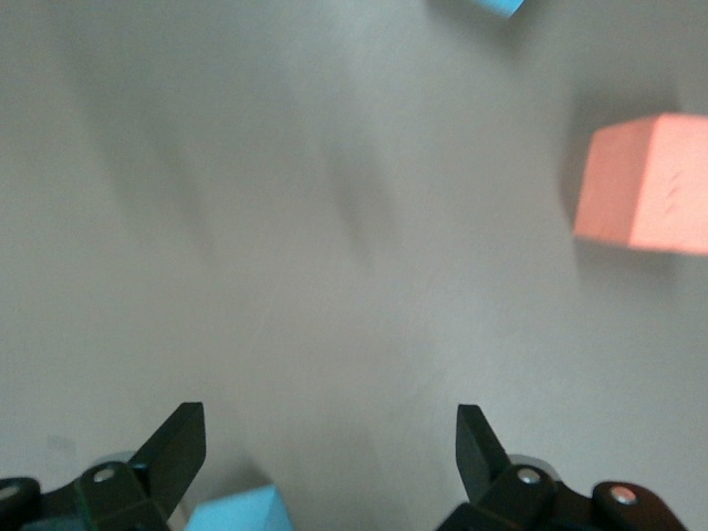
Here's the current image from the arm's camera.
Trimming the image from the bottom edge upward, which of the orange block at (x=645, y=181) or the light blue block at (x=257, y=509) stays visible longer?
The orange block

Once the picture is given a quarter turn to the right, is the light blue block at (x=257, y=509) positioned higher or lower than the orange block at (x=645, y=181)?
Higher

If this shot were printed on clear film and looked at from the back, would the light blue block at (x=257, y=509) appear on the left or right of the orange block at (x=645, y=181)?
Right

